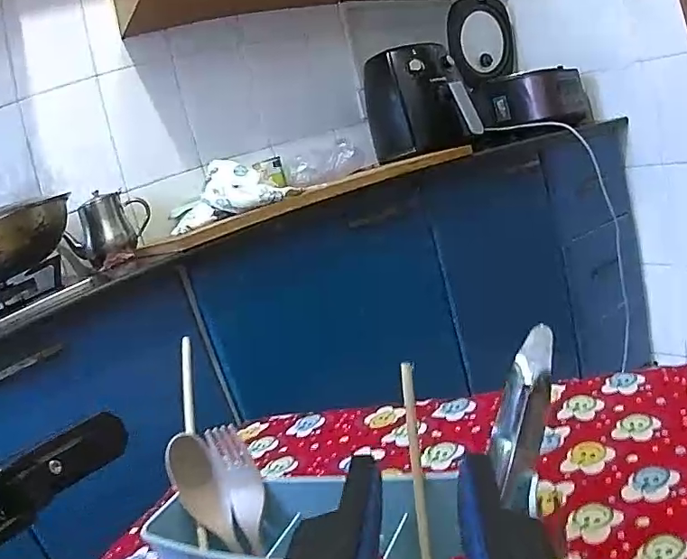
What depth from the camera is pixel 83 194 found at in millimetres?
1162

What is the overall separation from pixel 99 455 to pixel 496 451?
0.163 m

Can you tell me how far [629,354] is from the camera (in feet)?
4.731

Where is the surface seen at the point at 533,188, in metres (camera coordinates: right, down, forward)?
(0.422, -0.212, 1.188)

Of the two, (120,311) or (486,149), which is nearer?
(120,311)

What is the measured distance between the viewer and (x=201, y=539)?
273 mm

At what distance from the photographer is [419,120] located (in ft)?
4.108

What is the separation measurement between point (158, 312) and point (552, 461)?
1.930ft

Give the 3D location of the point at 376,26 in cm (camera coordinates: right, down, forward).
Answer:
(8.1, -76.1, 154.3)

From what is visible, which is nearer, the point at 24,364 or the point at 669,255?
the point at 24,364

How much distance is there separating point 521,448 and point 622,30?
4.814 feet

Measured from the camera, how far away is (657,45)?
120.3 cm

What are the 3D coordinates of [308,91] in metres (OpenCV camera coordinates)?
(-0.104, -0.510, 1.447)

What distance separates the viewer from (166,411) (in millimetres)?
776

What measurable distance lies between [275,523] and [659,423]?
0.293 metres

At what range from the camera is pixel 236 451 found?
27.8 cm

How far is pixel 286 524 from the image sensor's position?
27.6 cm

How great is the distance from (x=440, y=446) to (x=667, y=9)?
4.344 feet

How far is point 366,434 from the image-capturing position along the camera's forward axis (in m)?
0.504

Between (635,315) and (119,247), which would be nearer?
(119,247)

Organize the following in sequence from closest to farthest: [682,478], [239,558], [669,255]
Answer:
[239,558], [682,478], [669,255]

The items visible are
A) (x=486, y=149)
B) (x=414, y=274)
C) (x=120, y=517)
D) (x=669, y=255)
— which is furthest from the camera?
(x=669, y=255)

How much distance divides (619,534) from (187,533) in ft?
0.822
